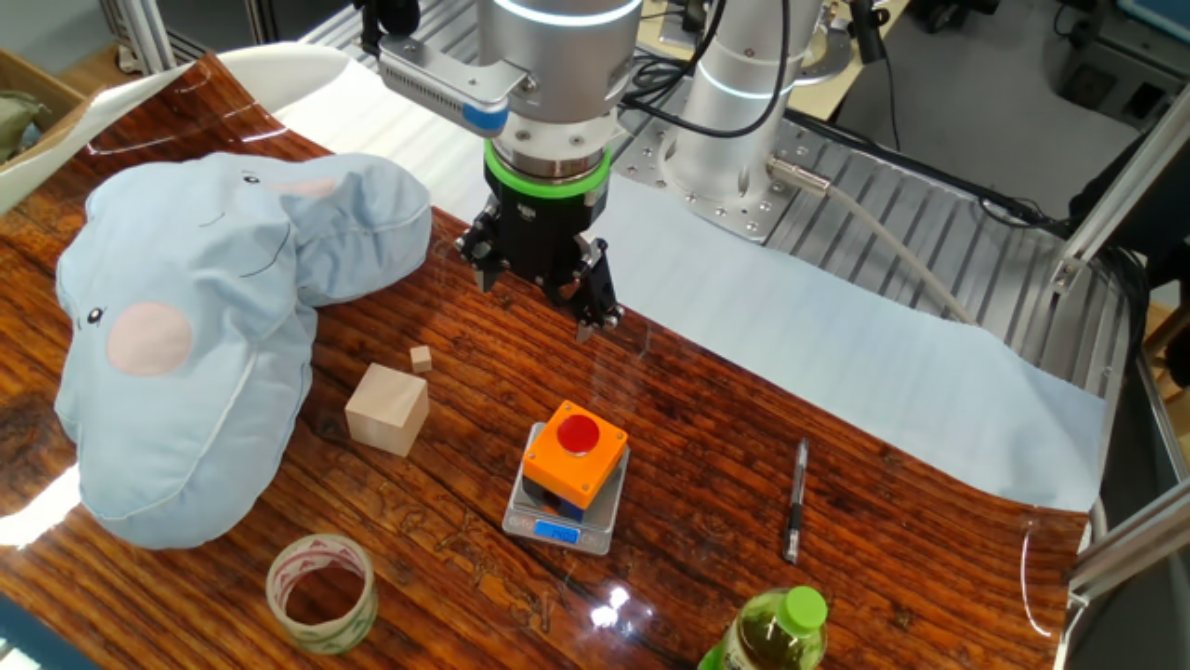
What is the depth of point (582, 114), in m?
0.518
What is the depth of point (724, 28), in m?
0.976
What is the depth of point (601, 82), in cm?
50.5
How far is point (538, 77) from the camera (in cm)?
49.3
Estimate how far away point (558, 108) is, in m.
0.511
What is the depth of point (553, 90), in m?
0.500
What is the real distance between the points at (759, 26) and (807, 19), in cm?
5.5
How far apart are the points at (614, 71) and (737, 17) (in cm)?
51.4
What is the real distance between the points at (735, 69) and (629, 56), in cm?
52.6
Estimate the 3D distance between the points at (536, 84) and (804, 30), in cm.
57.2
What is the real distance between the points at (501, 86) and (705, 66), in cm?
58.3
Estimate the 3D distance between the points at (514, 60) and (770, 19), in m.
0.544
